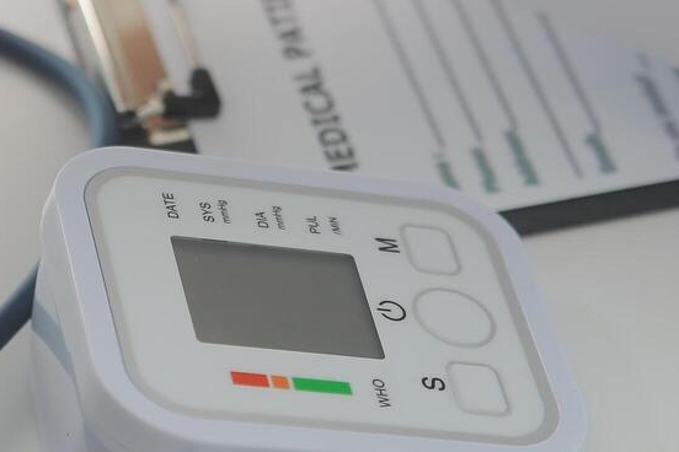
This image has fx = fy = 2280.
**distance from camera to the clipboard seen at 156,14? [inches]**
Looks like 24.2 inches.

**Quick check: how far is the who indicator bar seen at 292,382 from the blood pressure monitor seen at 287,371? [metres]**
My estimate is 0.003 metres.

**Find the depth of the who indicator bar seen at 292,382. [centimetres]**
It's 47.8 centimetres away.

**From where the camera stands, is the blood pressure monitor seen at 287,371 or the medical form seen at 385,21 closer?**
The blood pressure monitor is in front.

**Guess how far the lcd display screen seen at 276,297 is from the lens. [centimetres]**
The depth is 49.5 centimetres.

